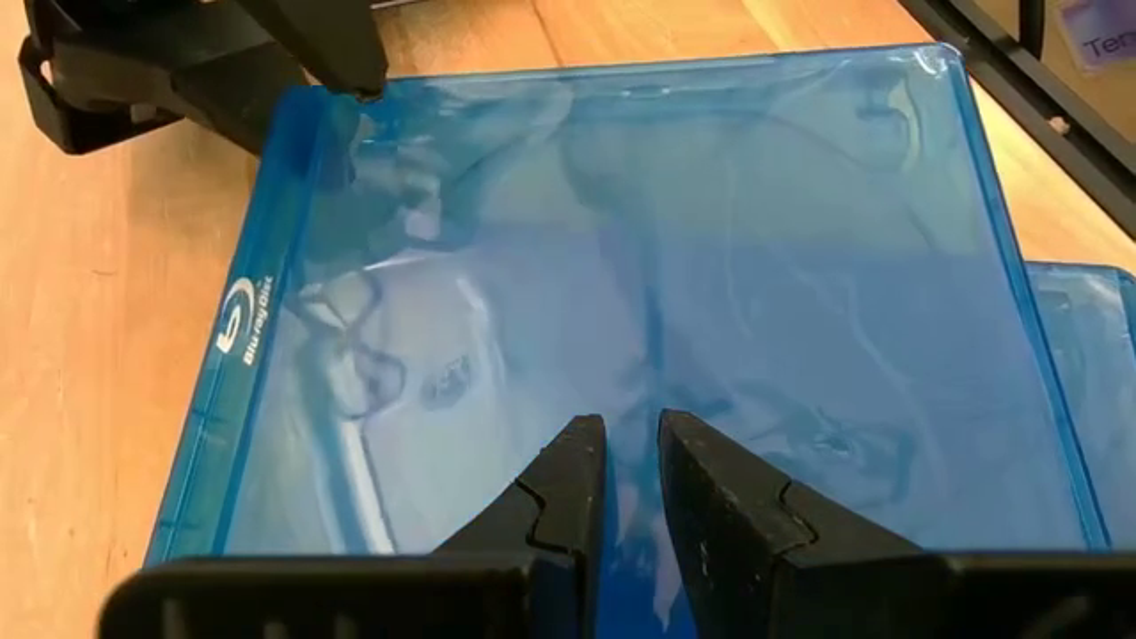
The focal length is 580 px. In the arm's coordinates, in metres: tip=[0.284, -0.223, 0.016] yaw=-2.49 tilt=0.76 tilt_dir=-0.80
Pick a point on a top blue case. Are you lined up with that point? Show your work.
Top blue case: at (622, 267)
Where the gripper would land if lowered vertically: (629, 446)
Offset right in the picture ≈ 0.000 m
Offset up in the picture ≈ 0.046 m
Picture right, in the arm's axes = (cos(yaw), sin(yaw)) = (cos(-2.49), sin(-2.49)) = (-0.795, -0.606)
Picture up, in the arm's axes = (-sin(yaw), cos(yaw)) = (0.606, -0.795)
Move = offset right * picture right + offset up * picture up = 0.000 * (-0.795, -0.606) + 0.046 * (0.606, -0.795) = (0.028, -0.037) m
New position = tip + move = (0.284, -0.223) + (0.028, -0.037) = (0.312, -0.260) m
Length of the move = sqrt(0.028^2 + (-0.037)^2) = 0.046 m
Lined up (within 0.02 m)? 0.046 >= 0.02, so no
